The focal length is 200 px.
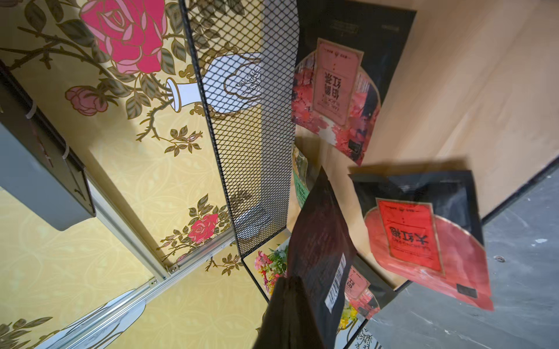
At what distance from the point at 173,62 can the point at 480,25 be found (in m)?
0.431

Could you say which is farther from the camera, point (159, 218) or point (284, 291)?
point (159, 218)

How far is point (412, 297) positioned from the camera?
15.77 inches

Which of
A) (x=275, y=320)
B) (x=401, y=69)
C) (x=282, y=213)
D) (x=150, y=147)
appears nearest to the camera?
(x=275, y=320)

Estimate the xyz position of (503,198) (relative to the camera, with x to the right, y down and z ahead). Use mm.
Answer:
(113, 11, 102)

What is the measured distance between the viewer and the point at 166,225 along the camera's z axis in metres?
0.569

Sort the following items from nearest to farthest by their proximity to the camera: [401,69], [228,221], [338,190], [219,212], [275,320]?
[275,320], [401,69], [338,190], [219,212], [228,221]

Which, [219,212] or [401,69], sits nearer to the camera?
[401,69]

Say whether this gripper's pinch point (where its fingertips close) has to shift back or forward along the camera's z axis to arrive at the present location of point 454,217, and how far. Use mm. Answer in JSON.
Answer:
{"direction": "forward", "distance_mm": 22}

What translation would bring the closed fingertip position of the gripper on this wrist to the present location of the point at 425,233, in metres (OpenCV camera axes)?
(0.094, -0.014, 0.038)

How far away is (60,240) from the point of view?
397 millimetres

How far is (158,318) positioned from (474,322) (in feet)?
2.559

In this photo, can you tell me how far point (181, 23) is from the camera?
34.5cm

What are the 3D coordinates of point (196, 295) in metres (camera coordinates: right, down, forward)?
(-0.298, 0.375, 0.654)

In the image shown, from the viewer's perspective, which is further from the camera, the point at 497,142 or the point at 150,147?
the point at 150,147

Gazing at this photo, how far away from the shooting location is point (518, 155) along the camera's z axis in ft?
0.300

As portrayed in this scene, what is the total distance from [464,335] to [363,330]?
1.090 feet

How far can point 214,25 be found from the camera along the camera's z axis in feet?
1.248

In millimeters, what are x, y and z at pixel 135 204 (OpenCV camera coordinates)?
(-359, 64, 468)

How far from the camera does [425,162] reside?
0.400ft

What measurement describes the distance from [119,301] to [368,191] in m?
0.782

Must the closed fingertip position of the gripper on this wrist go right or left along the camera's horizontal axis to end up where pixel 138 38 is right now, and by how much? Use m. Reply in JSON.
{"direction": "left", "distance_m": 0.238}

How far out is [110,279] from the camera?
0.531m

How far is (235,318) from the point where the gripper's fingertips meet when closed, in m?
0.674

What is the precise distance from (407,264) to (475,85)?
0.123m

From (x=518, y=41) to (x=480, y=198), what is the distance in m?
0.071

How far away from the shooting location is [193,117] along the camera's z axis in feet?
1.484
